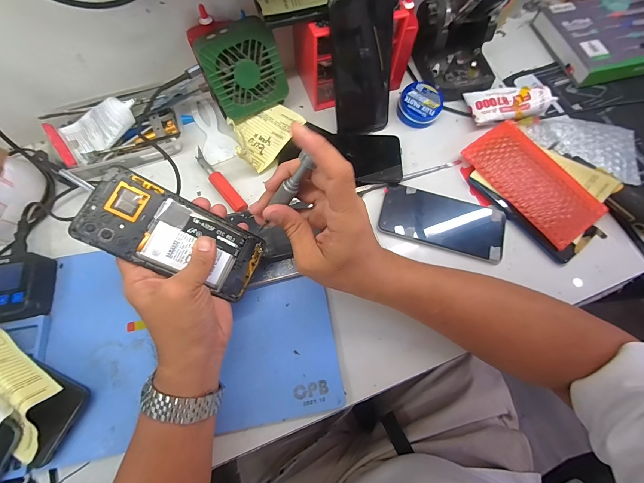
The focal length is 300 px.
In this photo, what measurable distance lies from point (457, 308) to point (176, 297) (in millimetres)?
249

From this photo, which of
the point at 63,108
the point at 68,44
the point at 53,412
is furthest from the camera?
the point at 63,108

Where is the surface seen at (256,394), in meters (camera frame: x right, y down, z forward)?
(-0.070, 0.164, 0.318)

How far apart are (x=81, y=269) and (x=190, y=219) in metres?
0.18

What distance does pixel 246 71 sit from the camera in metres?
0.38

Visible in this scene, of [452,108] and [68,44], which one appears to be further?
[452,108]

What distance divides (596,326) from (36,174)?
0.65 meters

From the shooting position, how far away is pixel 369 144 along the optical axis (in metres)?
0.41

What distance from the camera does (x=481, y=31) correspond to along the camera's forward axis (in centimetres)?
43.9

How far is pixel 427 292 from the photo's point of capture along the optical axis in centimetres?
28.2

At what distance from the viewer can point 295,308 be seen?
0.35 m

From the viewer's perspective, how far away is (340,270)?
0.853 feet

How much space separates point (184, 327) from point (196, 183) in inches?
9.21

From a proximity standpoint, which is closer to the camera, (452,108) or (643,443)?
(643,443)

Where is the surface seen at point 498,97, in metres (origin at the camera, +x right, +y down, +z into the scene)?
(0.260, -0.211, 0.435)

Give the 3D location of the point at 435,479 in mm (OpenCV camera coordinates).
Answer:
(140, 294, 368)

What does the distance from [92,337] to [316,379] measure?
0.25 m

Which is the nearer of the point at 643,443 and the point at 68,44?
the point at 643,443

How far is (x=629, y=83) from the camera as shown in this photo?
0.46 metres

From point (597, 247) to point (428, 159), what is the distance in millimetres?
242

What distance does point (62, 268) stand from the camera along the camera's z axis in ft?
1.16

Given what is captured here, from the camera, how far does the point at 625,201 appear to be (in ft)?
1.25

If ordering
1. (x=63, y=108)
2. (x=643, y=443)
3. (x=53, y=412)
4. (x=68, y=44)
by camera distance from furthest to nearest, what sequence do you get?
(x=63, y=108), (x=68, y=44), (x=53, y=412), (x=643, y=443)
